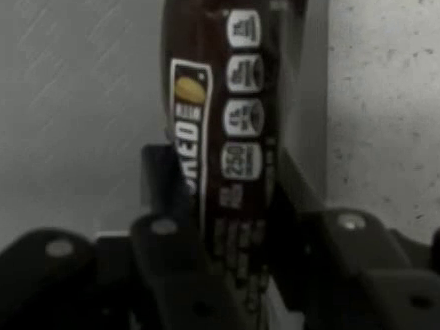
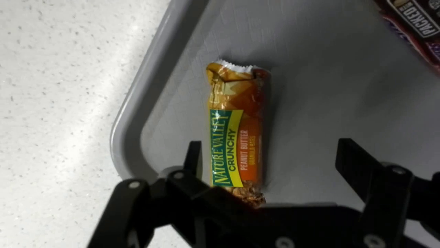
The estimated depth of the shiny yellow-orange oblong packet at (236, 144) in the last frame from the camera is 18.9 cm.
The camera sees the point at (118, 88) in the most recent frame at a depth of 20.5 cm.
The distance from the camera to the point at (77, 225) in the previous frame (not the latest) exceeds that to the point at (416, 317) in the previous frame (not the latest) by 15.2 cm.
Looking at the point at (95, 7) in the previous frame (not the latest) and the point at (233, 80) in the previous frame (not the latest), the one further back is the point at (95, 7) in the previous frame (not the latest).
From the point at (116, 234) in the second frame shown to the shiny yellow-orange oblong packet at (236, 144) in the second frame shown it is 12.0 cm.
